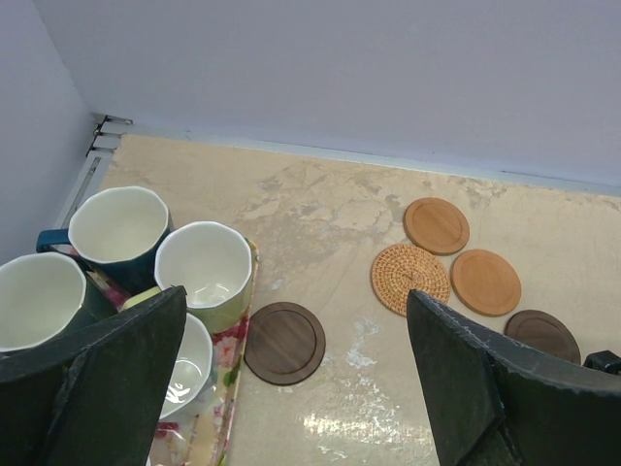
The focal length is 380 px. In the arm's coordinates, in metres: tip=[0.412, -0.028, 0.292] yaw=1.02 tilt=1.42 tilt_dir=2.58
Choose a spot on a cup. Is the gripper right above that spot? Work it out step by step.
Cup: at (117, 230)
Where the gripper would land: (280, 409)
Error right in the image ≈ -0.166 m
Error up in the image ≈ 0.144 m
Image right, in the arm's axes = (cos(yaw), sin(yaw)) = (cos(1.02), sin(1.02)) = (0.523, 0.852)
Image up, in the arm's axes = (-sin(yaw), cos(yaw)) = (-0.852, 0.523)
Move = error right · image right + error up · image up = -0.166 · (0.523, 0.852) + 0.144 · (-0.852, 0.523) = (-0.210, -0.066) m
Target = tip + move = (0.412, -0.028) + (-0.210, -0.066) = (0.202, -0.094) m
Distance to move = √((-0.210)² + (-0.066)²) = 0.220 m
Lined up (within 0.02 m)? 0.220 ≥ 0.02, so no
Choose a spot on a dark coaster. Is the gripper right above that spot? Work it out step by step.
Dark coaster: at (285, 345)
Where the gripper would land: (280, 409)
Error right in the image ≈ 0.003 m
Error up in the image ≈ 0.063 m
Image right, in the arm's axes = (cos(yaw), sin(yaw)) = (cos(1.02), sin(1.02)) = (0.523, 0.852)
Image up, in the arm's axes = (-sin(yaw), cos(yaw)) = (-0.852, 0.523)
Move = error right · image right + error up · image up = 0.003 · (0.523, 0.852) + 0.063 · (-0.852, 0.523) = (-0.052, 0.036) m
Target = tip + move = (0.412, -0.028) + (-0.052, 0.036) = (0.360, 0.008) m
Distance to move = √((-0.052)² + 0.036²) = 0.063 m
Lined up (within 0.02 m)? 0.063 ≥ 0.02, so no
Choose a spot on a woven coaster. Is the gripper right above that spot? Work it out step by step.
Woven coaster: at (404, 267)
Where the gripper would land: (280, 409)
Error right in the image ≈ 0.146 m
Error up in the image ≈ 0.164 m
Image right, in the arm's axes = (cos(yaw), sin(yaw)) = (cos(1.02), sin(1.02)) = (0.523, 0.852)
Image up, in the arm's axes = (-sin(yaw), cos(yaw)) = (-0.852, 0.523)
Move = error right · image right + error up · image up = 0.146 · (0.523, 0.852) + 0.164 · (-0.852, 0.523) = (-0.063, 0.210) m
Target = tip + move = (0.412, -0.028) + (-0.063, 0.210) = (0.349, 0.182) m
Distance to move = √((-0.063)² + 0.210²) = 0.219 m
Lined up (within 0.02 m)? 0.219 ≥ 0.02, so no
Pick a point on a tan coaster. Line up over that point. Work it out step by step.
Tan coaster: at (437, 225)
Where the gripper would land: (280, 409)
Error right in the image ≈ 0.200 m
Error up in the image ≈ 0.230 m
Image right, in the arm's axes = (cos(yaw), sin(yaw)) = (cos(1.02), sin(1.02)) = (0.523, 0.852)
Image up, in the arm's axes = (-sin(yaw), cos(yaw)) = (-0.852, 0.523)
Move = error right · image right + error up · image up = 0.200 · (0.523, 0.852) + 0.230 · (-0.852, 0.523) = (-0.091, 0.291) m
Target = tip + move = (0.412, -0.028) + (-0.091, 0.291) = (0.321, 0.263) m
Distance to move = √((-0.091)² + 0.291²) = 0.305 m
Lined up to begin with (within 0.02 m)? 0.305 ≥ 0.02, so no
